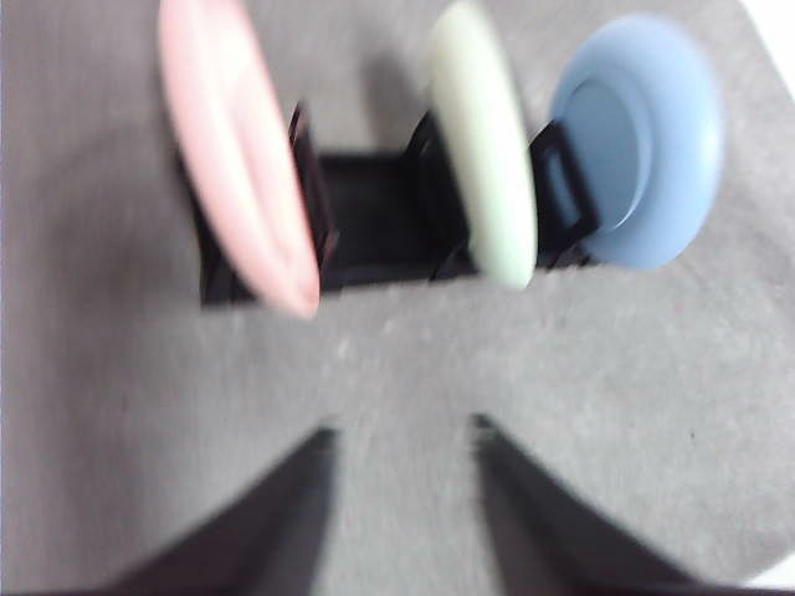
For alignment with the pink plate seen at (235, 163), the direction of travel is left.
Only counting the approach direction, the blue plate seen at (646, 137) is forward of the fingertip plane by 30.8 centimeters.
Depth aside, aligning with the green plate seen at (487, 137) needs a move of 4.5 centimeters right and 4.5 centimeters up.
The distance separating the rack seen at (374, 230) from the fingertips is 35.1 centimeters.
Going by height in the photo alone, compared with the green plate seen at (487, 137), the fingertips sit lower.
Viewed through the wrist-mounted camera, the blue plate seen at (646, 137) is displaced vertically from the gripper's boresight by 3.8 centimeters up.
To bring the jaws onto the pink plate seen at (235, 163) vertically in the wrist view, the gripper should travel 4.0 centimeters up.
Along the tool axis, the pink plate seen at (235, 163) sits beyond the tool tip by 14.4 centimeters.
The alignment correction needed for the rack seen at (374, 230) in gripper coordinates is 2.8 centimeters left and 3.8 centimeters down.
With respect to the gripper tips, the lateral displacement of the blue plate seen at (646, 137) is 16.7 centimeters right.
